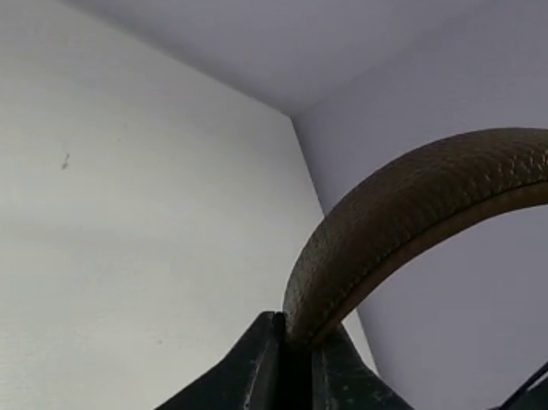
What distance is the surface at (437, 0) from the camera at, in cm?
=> Approximately 79.9 centimeters.
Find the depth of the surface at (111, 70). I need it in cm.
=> Approximately 63.7 centimeters.
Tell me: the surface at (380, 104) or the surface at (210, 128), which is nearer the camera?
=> The surface at (210, 128).
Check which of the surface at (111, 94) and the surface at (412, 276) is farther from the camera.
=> The surface at (412, 276).
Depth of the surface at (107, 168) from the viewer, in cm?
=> Approximately 56.2 centimeters.
